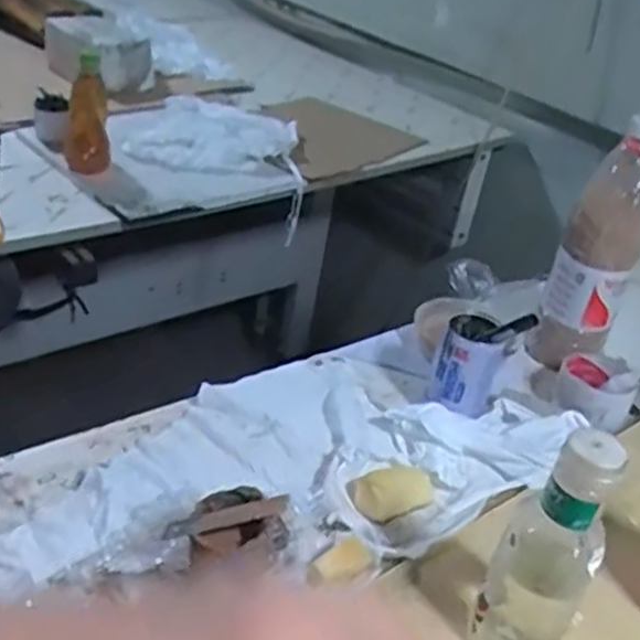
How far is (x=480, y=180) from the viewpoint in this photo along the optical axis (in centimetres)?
170.6

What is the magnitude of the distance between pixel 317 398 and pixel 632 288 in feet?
1.926

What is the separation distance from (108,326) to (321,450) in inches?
42.10

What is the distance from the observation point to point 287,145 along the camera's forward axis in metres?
1.333

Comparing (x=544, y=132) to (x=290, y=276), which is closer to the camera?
(x=544, y=132)

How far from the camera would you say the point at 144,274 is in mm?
1730

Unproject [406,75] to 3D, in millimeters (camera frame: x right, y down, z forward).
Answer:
(195, -553, 1821)

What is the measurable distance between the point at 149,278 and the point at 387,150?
616 mm

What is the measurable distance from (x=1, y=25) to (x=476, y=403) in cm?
141.1

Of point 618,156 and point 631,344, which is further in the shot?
point 631,344

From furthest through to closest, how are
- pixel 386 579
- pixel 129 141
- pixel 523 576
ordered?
1. pixel 129 141
2. pixel 386 579
3. pixel 523 576

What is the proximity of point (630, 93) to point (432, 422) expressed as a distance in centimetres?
91.0

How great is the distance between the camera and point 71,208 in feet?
3.659

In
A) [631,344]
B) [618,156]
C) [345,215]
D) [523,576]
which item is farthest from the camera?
[345,215]

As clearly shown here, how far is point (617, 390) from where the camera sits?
886 millimetres

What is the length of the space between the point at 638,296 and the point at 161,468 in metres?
0.767

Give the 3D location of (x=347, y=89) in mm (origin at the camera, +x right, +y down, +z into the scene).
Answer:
(60, -518, 1802)

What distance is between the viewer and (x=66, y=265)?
3.912ft

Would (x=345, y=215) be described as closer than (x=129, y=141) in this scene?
No

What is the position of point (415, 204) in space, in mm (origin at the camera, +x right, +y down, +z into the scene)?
(200, -244, 1699)

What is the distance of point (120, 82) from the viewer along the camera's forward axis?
5.000 feet

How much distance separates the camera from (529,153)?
5.531 ft

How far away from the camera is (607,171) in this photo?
887mm
